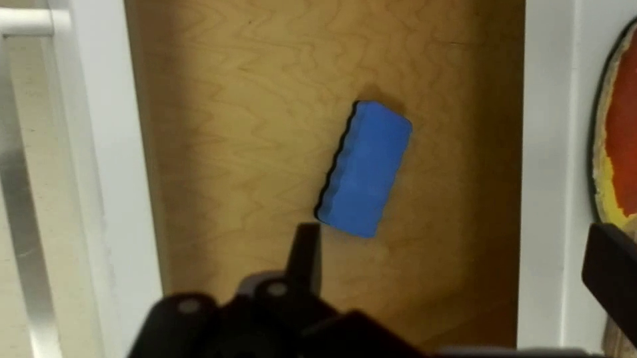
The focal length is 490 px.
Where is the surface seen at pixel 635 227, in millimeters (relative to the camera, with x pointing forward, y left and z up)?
(337, -229, -35)

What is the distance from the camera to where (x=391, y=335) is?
0.091 metres

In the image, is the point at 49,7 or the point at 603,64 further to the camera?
the point at 603,64

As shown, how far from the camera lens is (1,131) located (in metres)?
0.244

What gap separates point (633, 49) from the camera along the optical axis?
311mm

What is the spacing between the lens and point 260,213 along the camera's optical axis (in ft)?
1.249

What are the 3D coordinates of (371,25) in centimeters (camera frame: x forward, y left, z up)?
(40.9, -4.5, 12.9)

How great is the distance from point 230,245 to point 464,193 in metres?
0.252

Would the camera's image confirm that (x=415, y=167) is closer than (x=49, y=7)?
No

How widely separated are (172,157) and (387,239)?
207mm

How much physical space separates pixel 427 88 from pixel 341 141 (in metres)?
0.106

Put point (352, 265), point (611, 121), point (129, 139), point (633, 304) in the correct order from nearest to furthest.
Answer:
point (633, 304), point (129, 139), point (611, 121), point (352, 265)

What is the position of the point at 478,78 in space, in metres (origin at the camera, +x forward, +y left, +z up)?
(0.483, -0.162, 0.102)

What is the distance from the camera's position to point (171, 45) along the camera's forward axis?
331 millimetres

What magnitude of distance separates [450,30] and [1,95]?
0.359 meters

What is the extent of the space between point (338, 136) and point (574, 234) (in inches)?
7.66

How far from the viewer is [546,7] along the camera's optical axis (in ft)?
0.998

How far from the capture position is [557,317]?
1.081 feet

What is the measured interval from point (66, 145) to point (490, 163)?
39.5cm

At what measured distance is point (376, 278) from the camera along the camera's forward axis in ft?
1.474

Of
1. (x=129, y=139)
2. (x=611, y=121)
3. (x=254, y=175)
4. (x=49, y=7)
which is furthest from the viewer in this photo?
(x=254, y=175)

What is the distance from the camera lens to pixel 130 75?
203mm

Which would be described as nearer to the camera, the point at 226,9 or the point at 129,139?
the point at 129,139
